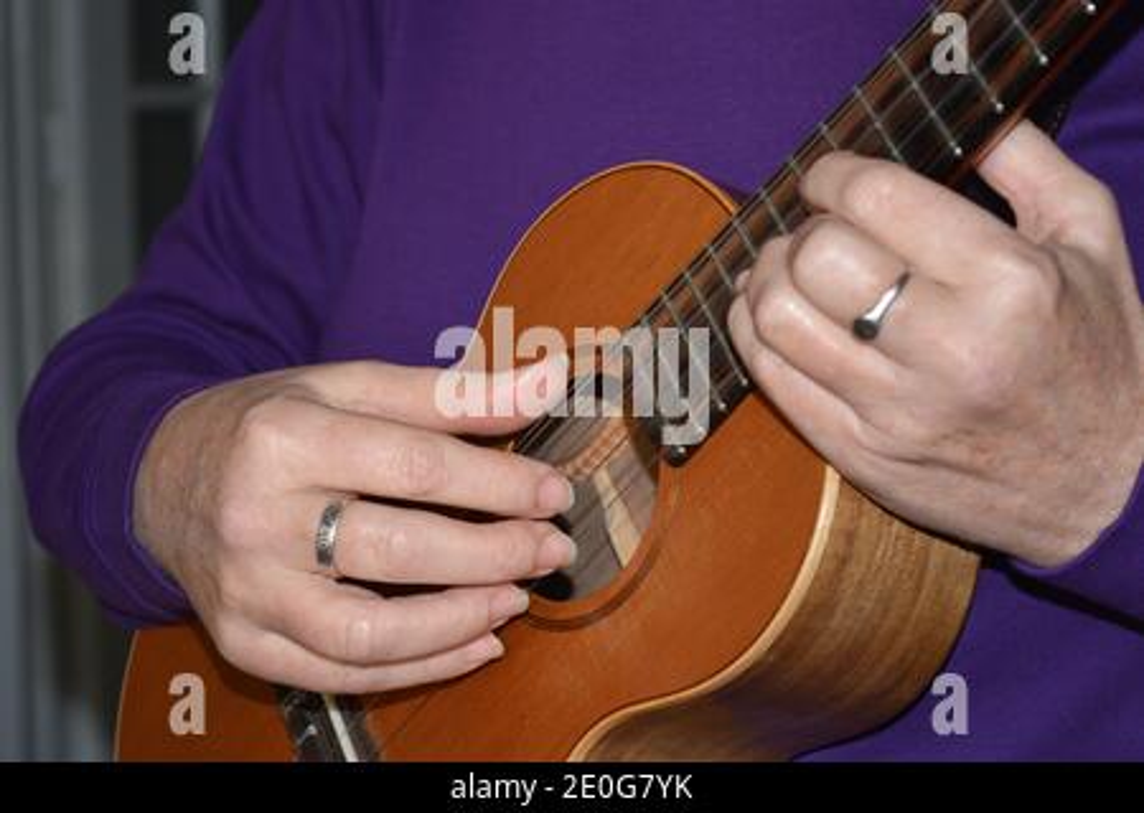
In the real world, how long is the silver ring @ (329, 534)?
About 1.9 cm
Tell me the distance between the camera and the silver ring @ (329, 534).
About 65.9 cm
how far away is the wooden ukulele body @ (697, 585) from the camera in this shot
About 63.2 cm
